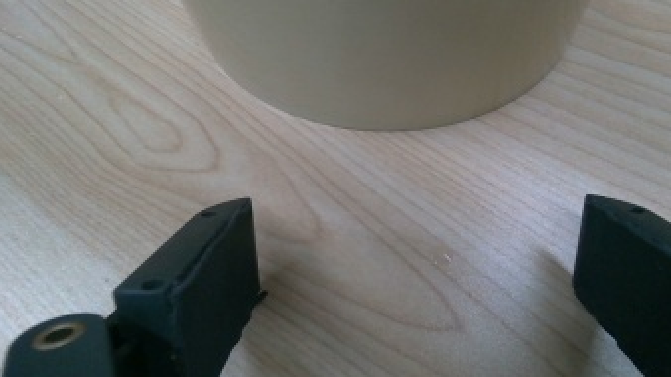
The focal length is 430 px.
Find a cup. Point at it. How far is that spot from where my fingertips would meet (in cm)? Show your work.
Where the fingertips would meet: at (414, 215), depth ≈ 11.2 cm
Cup: at (374, 40), depth ≈ 9.6 cm
Forward = object depth - fingertip depth = 9.6 - 11.2 = -1.6 cm
Right of the fingertips ≈ -1.0 cm
Down from the fingertips ≈ -4.0 cm
Straight-line distance = √(forward² + right² + down²) = √((-1.6)² + (-1.0)² + (-4.0)²) = 4.4 cm
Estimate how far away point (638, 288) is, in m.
0.074
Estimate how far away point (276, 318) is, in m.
0.098
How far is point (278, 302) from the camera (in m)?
0.100
